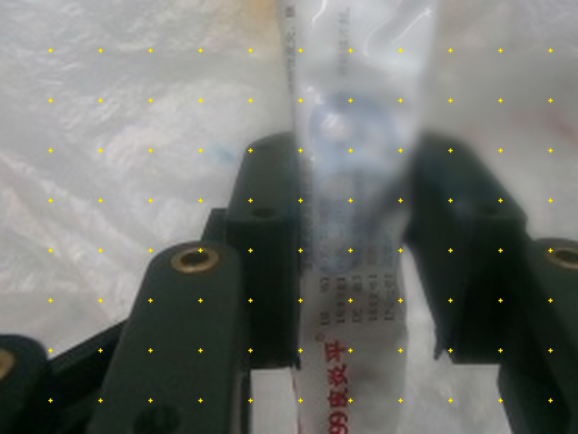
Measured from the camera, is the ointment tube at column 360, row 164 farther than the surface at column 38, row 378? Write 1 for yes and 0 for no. 1
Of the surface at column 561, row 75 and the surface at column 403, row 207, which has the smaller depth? Closer: the surface at column 403, row 207
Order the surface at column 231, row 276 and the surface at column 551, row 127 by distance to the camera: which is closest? The closer one is the surface at column 231, row 276.
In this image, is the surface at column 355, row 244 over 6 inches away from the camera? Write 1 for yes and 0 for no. 0
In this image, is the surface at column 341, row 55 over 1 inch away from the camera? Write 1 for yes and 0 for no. 1
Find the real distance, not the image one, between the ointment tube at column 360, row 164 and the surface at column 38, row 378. Estimated: 2.1 inches.
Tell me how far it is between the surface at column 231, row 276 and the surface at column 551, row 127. My estimate is 7.9 inches.
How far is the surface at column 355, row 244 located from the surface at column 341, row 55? roughly 1.2 inches
